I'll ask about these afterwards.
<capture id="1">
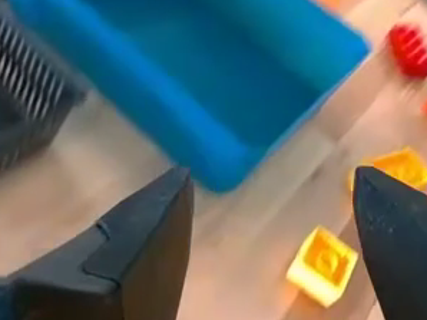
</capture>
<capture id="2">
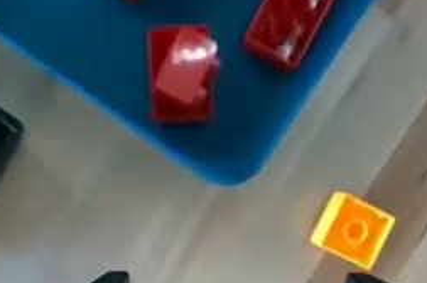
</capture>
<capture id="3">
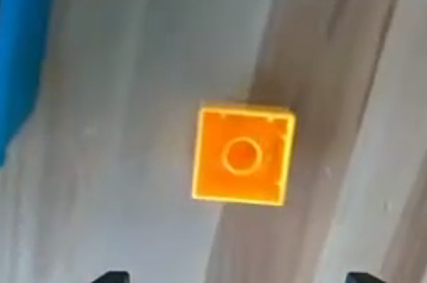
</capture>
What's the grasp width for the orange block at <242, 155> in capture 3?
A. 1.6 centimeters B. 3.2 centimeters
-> B
